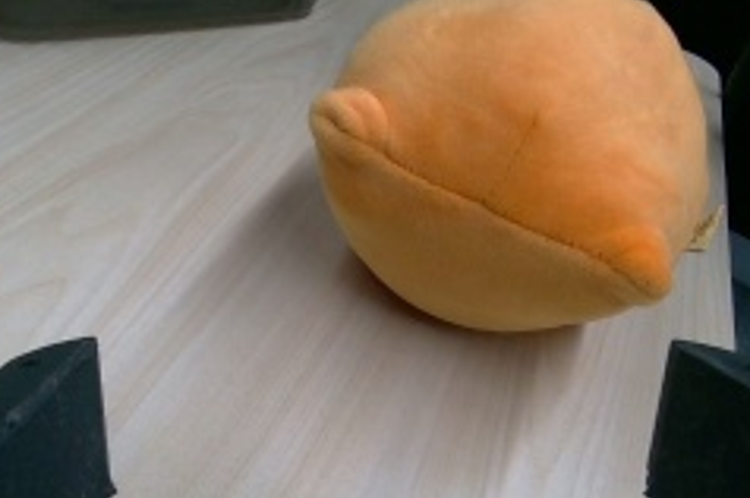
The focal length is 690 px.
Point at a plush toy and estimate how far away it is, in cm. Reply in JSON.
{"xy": [518, 140], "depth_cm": 18.4}
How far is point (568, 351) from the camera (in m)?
0.26
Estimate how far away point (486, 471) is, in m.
0.21
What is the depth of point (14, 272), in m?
0.23
